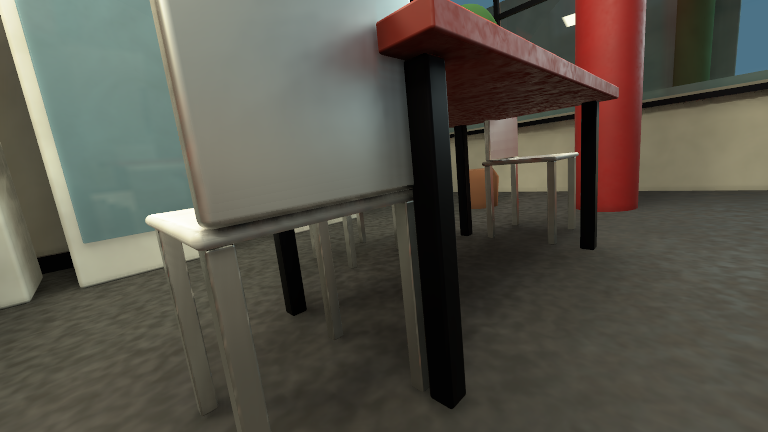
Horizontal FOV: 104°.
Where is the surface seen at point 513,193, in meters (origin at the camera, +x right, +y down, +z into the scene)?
(0.877, -0.152, 2.053)

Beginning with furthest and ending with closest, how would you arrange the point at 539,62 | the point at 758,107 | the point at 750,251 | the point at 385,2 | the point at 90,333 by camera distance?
the point at 758,107
the point at 750,251
the point at 90,333
the point at 539,62
the point at 385,2

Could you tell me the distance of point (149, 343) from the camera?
1022 millimetres

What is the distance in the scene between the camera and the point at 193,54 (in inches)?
12.49

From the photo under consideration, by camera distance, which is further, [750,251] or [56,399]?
[750,251]

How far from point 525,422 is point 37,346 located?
5.217 feet

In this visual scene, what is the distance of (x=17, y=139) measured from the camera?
2.037 m

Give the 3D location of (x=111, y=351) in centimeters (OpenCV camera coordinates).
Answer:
(-89.5, 44.5, 99.6)

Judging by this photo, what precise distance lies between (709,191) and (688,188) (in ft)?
0.462

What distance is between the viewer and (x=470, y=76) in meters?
0.701

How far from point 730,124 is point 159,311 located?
4052 mm

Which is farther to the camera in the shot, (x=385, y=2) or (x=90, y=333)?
(x=90, y=333)

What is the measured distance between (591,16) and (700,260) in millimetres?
1742

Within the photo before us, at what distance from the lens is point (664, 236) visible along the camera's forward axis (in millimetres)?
1547

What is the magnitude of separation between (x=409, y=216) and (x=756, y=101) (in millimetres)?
3383

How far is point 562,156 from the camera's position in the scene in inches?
61.73

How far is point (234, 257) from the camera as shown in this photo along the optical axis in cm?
38.2

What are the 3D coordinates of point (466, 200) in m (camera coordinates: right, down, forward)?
(0.514, -0.097, 1.891)

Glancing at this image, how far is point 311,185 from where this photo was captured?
42.2cm

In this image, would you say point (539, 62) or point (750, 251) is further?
point (750, 251)

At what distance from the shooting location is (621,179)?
83.78 inches

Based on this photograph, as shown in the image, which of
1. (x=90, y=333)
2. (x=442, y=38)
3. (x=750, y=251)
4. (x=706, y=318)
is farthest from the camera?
(x=750, y=251)

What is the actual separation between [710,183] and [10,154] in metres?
5.280
